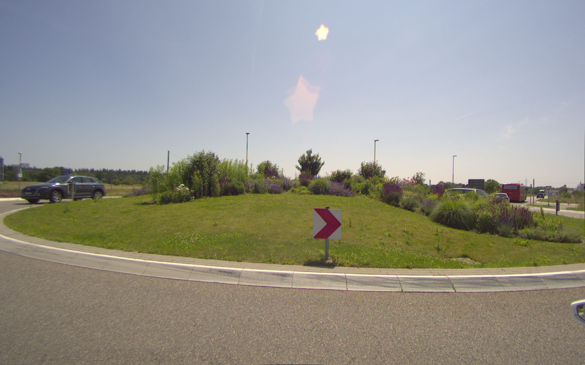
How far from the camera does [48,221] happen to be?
7915 millimetres

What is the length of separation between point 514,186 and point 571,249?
51.4 m

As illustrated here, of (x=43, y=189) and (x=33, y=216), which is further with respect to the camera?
(x=43, y=189)

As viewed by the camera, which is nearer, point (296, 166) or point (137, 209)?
point (137, 209)

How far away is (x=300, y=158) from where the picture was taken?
45.2 m

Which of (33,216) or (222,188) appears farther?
(222,188)

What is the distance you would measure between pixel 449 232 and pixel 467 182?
7699 cm

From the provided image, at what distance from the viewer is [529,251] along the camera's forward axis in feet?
17.8

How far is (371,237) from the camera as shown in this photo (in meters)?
6.81

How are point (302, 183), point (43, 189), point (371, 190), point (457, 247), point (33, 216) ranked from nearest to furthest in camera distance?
point (457, 247), point (33, 216), point (371, 190), point (302, 183), point (43, 189)

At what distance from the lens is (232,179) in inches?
496

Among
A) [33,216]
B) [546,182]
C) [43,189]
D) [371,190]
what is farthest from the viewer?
[546,182]

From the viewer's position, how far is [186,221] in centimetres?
786

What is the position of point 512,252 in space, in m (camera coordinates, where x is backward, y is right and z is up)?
(-6.49, 4.72, -1.41)

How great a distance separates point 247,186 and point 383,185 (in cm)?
584

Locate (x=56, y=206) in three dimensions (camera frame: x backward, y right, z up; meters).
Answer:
(-11.75, -9.32, -0.80)

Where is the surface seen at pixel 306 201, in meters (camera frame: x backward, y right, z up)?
(-10.49, 0.41, -0.55)

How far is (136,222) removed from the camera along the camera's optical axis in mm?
7910

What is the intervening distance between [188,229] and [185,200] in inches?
151

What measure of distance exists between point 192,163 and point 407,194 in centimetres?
857

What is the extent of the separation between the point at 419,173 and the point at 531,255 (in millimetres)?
60133

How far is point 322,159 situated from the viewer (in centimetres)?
4487

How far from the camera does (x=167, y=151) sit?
44825mm
